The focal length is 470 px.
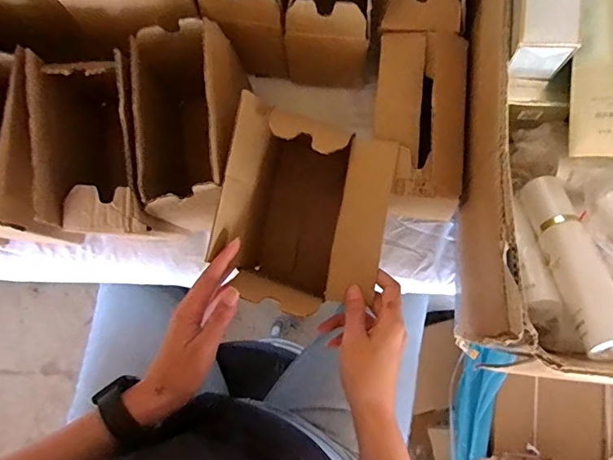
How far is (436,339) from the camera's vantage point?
1017 mm

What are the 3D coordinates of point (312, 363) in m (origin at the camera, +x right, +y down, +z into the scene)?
(0.009, 0.188, 0.658)

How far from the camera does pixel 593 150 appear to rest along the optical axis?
1.273 ft

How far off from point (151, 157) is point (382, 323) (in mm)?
385

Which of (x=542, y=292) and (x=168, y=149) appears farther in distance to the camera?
(x=168, y=149)

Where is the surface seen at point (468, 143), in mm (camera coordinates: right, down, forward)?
(164, -87, 457)

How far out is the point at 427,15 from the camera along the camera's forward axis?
0.491m

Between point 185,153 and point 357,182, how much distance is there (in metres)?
0.287

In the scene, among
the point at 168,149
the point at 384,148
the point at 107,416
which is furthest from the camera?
the point at 168,149

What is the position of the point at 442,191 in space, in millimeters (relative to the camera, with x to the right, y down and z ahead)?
(136, -38, 453)

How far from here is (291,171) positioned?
0.595m

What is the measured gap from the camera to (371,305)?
45.2 centimetres

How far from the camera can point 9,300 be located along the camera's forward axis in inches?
47.58

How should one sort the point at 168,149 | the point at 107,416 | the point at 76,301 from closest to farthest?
the point at 107,416 → the point at 168,149 → the point at 76,301

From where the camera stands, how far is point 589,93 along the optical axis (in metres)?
0.383

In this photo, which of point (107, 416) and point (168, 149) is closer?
point (107, 416)

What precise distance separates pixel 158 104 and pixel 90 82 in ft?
0.310

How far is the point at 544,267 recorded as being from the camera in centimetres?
39.7

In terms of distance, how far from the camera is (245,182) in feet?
1.503

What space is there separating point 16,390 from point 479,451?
1.099 metres

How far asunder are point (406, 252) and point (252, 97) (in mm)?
268

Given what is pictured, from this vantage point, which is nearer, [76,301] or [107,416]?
[107,416]

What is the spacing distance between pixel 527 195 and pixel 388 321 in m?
0.184
